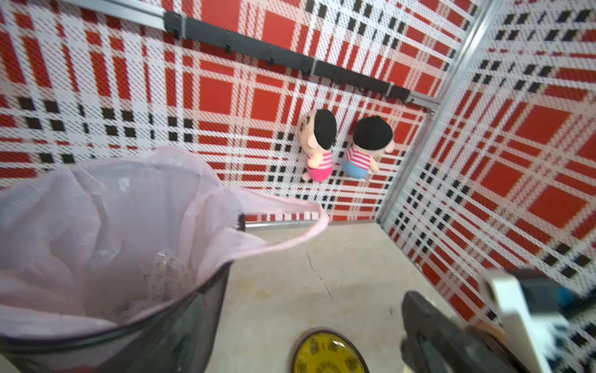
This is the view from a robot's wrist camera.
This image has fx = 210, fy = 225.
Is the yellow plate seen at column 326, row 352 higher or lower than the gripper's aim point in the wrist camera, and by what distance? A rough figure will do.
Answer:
37 centimeters down
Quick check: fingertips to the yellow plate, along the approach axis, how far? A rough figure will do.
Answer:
16 centimeters
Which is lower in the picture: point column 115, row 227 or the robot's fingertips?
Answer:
the robot's fingertips
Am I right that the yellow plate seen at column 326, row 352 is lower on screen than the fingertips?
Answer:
yes
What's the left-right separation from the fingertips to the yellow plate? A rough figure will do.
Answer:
5 centimeters right
